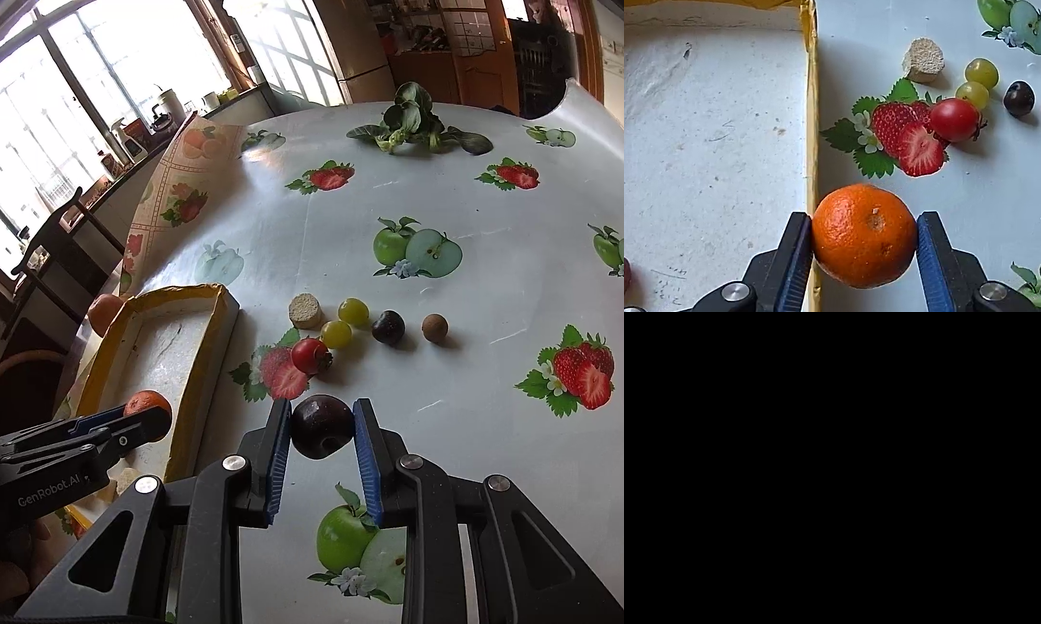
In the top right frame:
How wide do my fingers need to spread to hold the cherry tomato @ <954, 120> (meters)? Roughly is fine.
About 0.04 m, judging by the image.
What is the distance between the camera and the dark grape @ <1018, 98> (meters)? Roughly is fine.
Its depth is about 0.26 m.
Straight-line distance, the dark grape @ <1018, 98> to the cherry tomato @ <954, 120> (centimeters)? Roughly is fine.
Around 7 cm, point to point.
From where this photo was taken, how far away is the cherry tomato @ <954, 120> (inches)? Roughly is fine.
Estimated at 9 in.
